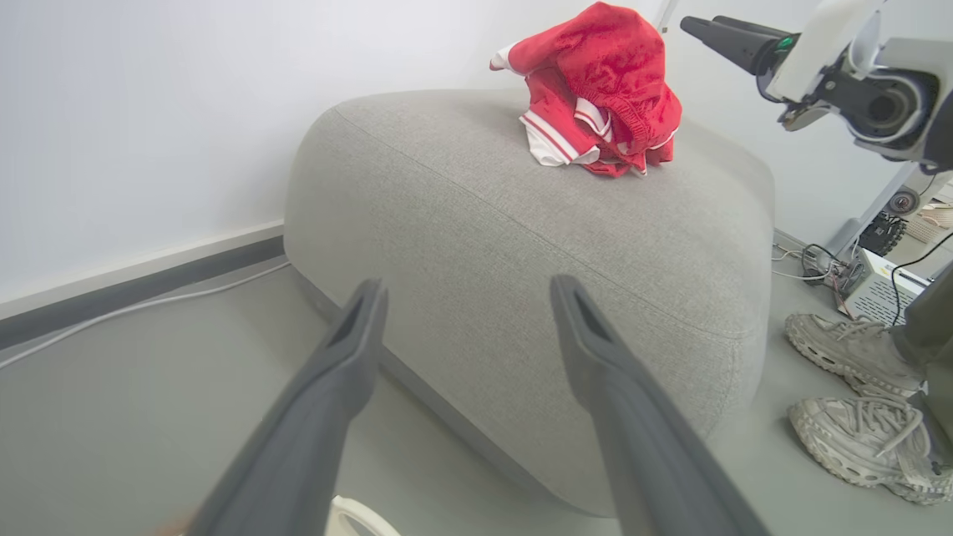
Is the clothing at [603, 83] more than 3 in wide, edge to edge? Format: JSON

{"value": true}

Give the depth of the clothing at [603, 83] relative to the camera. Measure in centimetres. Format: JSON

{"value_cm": 43.0}

